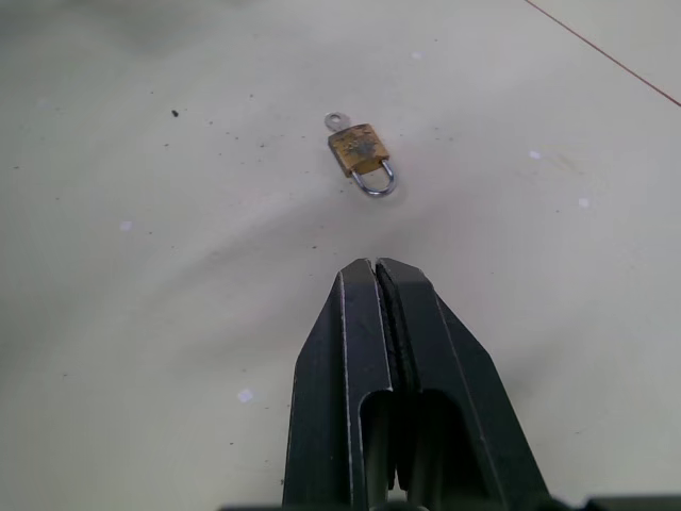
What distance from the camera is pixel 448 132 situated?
0.743 ft

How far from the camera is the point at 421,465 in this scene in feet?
0.209

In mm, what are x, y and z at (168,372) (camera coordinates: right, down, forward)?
(-65, 46, 162)

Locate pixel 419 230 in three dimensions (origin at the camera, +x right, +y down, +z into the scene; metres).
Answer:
(0.040, -0.011, 0.199)

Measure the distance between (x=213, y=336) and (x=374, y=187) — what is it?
0.337 feet

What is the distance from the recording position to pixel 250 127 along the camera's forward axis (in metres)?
0.221

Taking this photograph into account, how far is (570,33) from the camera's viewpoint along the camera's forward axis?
0.260 meters

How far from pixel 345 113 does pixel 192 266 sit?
0.378 feet

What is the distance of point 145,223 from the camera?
0.192 metres

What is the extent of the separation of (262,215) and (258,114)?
0.063 meters

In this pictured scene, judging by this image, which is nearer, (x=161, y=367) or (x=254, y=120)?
(x=161, y=367)

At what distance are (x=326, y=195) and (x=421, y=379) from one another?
152mm

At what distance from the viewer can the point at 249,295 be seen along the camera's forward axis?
179mm

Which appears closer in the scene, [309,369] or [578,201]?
[309,369]

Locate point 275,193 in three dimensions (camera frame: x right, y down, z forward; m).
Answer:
(-0.029, -0.030, 0.203)

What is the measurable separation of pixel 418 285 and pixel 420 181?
5.67 inches

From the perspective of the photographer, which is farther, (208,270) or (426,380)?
(208,270)

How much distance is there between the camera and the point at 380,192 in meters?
0.206

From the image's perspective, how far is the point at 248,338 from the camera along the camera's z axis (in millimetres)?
170

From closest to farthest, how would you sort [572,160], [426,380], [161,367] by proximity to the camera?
[426,380] < [161,367] < [572,160]

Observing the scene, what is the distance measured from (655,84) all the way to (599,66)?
0.107 feet

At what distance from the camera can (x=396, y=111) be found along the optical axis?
232 mm

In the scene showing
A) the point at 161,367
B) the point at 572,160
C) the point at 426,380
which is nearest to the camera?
the point at 426,380
